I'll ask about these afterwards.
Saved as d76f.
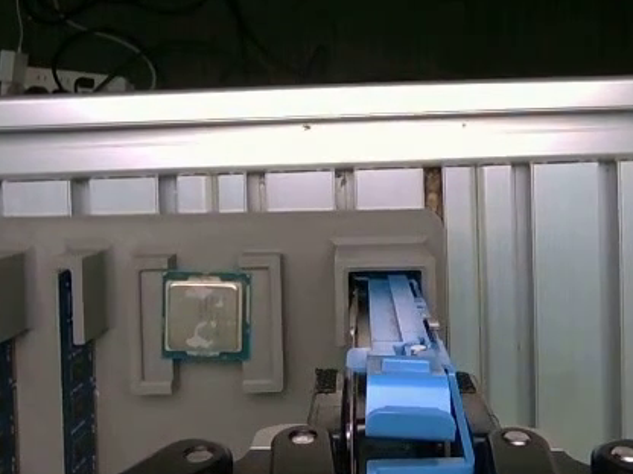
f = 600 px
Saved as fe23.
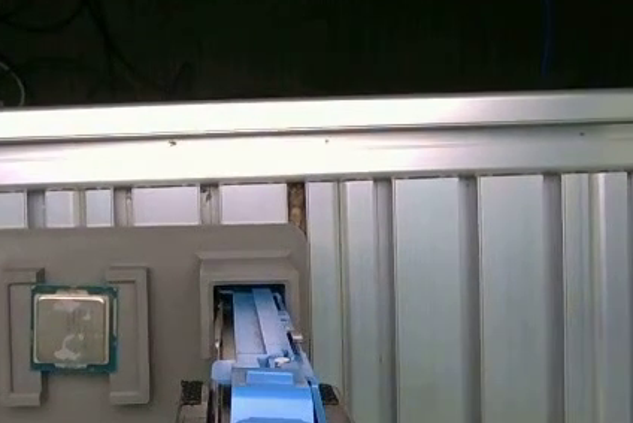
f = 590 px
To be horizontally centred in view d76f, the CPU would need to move right.
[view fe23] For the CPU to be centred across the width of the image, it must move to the right.
